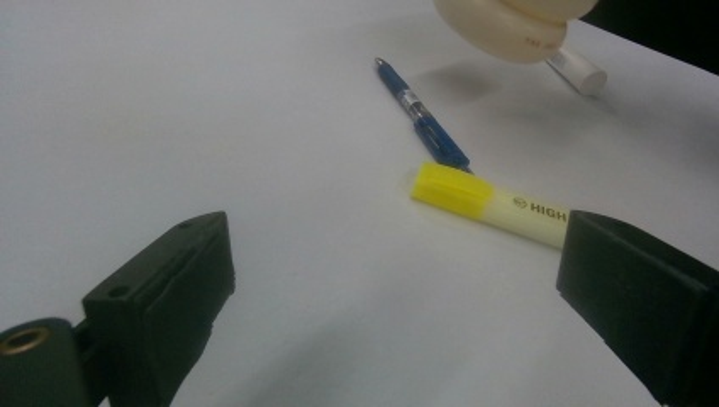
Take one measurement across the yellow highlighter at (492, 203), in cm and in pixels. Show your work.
True size ≈ 2.1 cm
Edges: (486, 222), (498, 187)
Apparent size = √((498 − 486)² + (222 − 187)²) = 37 px
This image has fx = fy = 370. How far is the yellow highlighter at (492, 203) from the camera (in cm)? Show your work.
Distance = focal length × true size ÷ apparent size = 370 × 2.1 ÷ 37 = 21.0 cm
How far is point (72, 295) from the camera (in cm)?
14.0
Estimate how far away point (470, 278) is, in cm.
17.6
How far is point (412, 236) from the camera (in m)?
0.189
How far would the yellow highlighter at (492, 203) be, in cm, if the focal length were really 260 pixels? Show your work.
Distance = focal length × true size ÷ apparent size = 260 × 2.1 ÷ 37 = 14.8 cm
